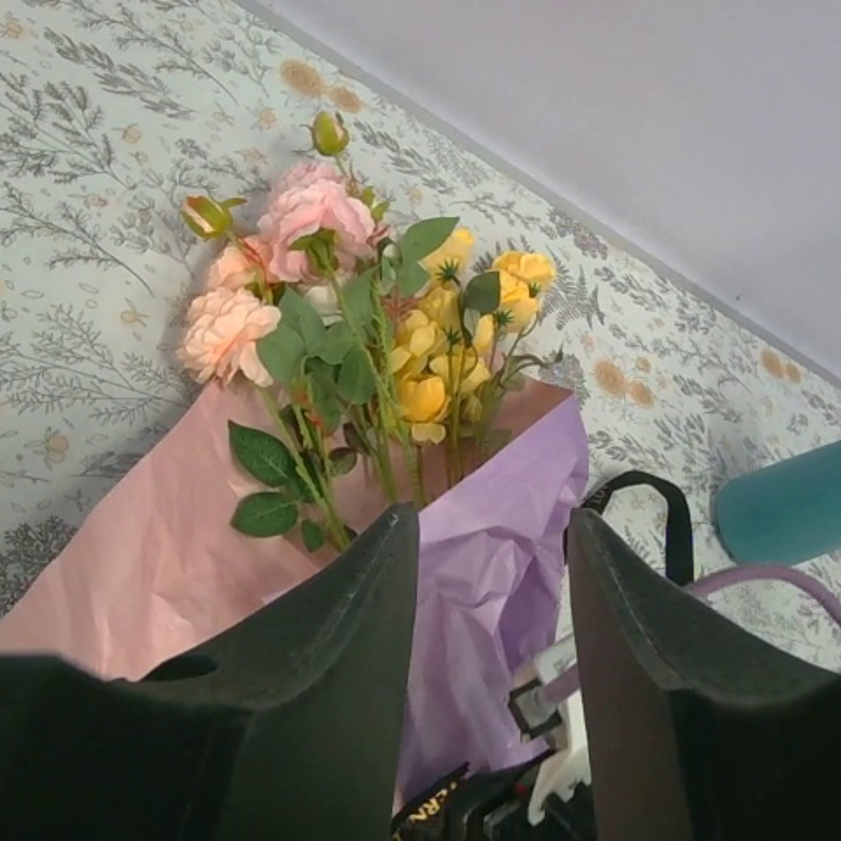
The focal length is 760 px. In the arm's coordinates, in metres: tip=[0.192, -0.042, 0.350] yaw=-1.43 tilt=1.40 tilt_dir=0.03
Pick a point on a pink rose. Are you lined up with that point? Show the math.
Pink rose: at (228, 319)
Where the gripper would land, going straight down: (156, 716)
Gap right in the picture ≈ -0.015 m (measured in the arm's xy plane; from this camera angle, the point appears right of the landing spot)
Gap up in the picture ≈ 0.221 m
Picture right, in the arm's axes = (cos(yaw), sin(yaw)) = (cos(-1.43), sin(-1.43)) = (0.140, -0.990)
Picture up, in the arm's axes = (-sin(yaw), cos(yaw)) = (0.990, 0.140)
Move = gap right * picture right + gap up * picture up = -0.015 * (0.140, -0.990) + 0.221 * (0.990, 0.140) = (0.217, 0.046) m
New position = tip + move = (0.192, -0.042) + (0.217, 0.046) = (0.409, 0.004) m
Length of the move = sqrt(0.217^2 + 0.046^2) = 0.222 m
Lined up (within 0.02 m)? 0.222 >= 0.02, so no
